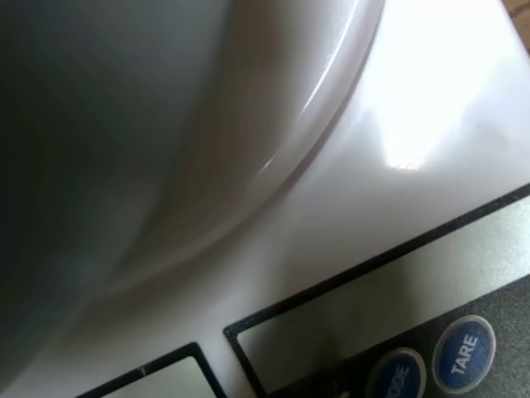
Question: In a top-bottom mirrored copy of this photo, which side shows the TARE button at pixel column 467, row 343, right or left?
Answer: Right

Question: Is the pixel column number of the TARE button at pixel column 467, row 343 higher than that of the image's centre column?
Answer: Yes

